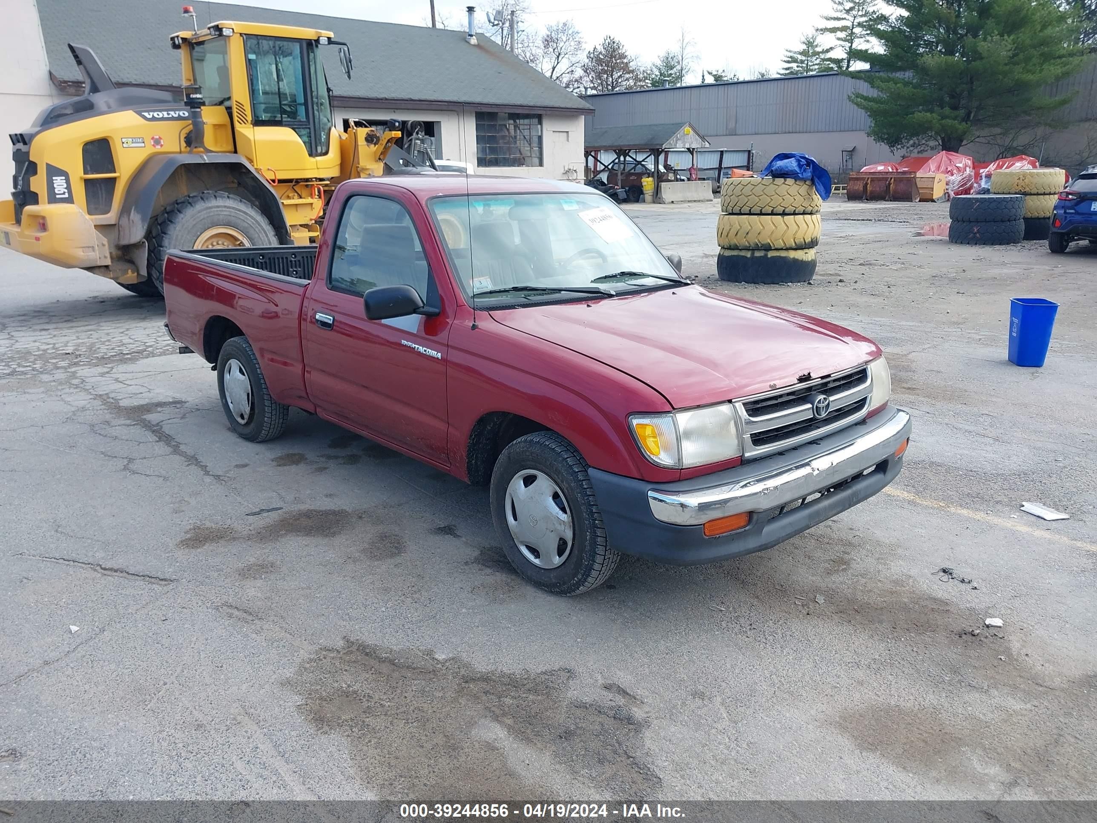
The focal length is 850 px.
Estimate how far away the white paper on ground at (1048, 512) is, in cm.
471.9
